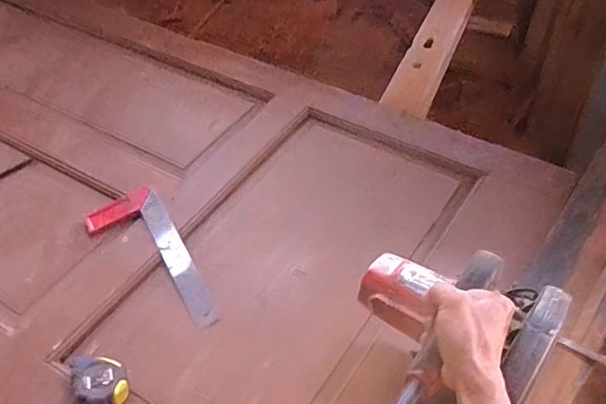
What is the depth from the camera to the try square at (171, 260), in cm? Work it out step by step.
Edges: (90, 212), (217, 319)
Real size across the view ≈ 26.4 cm
Apparent size = √((217 - 90)² + (319 - 212)²) = 166 px
Focal length ≈ 520 px
Distance = focal length · real size / apparent size = 520 · 26.4 / 166 = 82.7 cm
